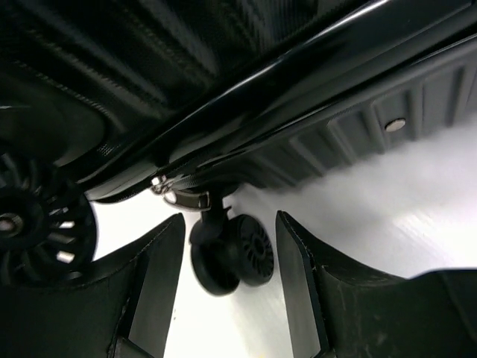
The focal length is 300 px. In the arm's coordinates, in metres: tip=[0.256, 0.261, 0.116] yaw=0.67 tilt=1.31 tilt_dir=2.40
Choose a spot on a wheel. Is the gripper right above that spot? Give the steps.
Wheel: pixel (254, 265)
Where the gripper would land: (293, 244)
Gap right in the picture: about -0.021 m
Gap up in the picture: about -0.015 m
Picture right, in the arm's axes = (cos(yaw), sin(yaw)) = (cos(0.67), sin(0.67)) = (0.784, 0.621)
Picture up, in the arm's axes = (-sin(yaw), cos(yaw)) = (-0.621, 0.784)
Move = gap right * picture right + gap up * picture up = -0.021 * (0.784, 0.621) + (-0.015) * (-0.621, 0.784) = (-0.007, -0.025) m
New position = tip + move = (0.256, 0.261) + (-0.007, -0.025) = (0.249, 0.236) m
Distance to move = sqrt((-0.007)^2 + (-0.025)^2) = 0.026 m
Lined up (within 0.02 m)? 0.026 >= 0.02, so no
